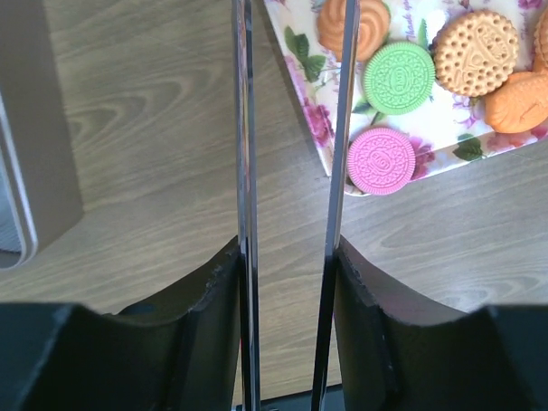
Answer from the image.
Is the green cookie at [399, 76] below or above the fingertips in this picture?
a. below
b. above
b.

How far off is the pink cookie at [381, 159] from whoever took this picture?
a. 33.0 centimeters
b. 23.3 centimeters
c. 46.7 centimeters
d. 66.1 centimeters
b.

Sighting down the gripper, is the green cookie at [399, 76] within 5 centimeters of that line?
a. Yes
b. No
b.

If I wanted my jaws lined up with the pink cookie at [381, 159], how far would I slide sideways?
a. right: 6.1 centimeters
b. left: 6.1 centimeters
a.

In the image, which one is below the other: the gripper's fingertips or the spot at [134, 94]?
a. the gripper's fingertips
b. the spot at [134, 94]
a.

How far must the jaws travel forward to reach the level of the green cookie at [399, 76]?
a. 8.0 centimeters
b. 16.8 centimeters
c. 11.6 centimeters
c.

